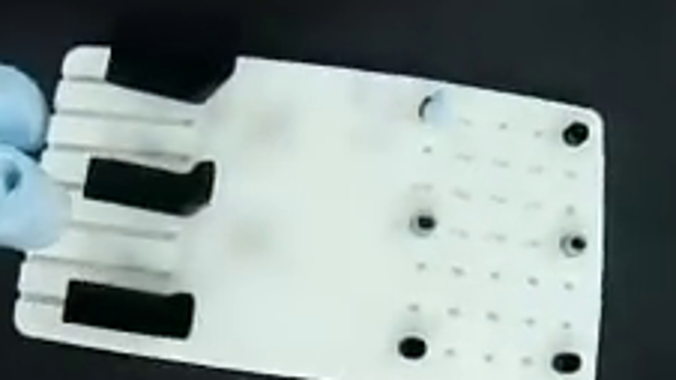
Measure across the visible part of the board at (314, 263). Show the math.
Physical span ≈ 15.8 cm
Endpoints: (300, 379), (338, 70)
Apparent span = √((338 - 300)² + (379 - 70)²) = 311 px
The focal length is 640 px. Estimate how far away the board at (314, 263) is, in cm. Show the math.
Distance = focal length · physical span / apparent span = 640 · 15.8 / 311 = 32.5 cm
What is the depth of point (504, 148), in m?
0.31
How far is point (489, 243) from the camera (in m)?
0.31
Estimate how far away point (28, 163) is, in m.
0.14
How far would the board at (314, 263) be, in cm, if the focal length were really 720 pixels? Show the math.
Distance = focal length · physical span / apparent span = 720 · 15.8 / 311 = 36.6 cm
